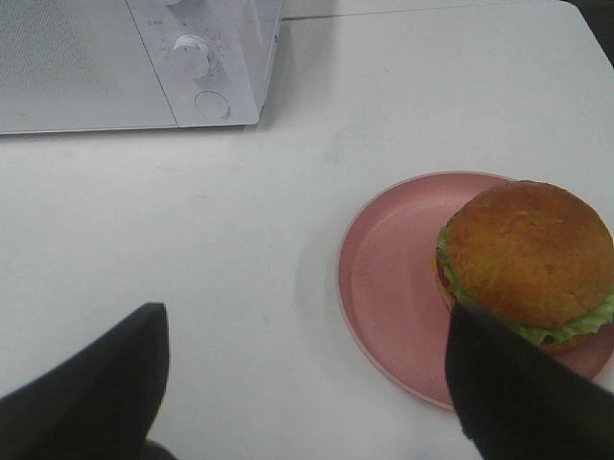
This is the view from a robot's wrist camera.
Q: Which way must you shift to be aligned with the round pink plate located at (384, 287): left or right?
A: Right
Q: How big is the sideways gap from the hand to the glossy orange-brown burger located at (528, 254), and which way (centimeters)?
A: Right 14.1 cm
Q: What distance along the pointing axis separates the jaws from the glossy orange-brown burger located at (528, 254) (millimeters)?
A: 167 mm
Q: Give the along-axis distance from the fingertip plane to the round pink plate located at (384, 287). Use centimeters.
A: 24.6 cm
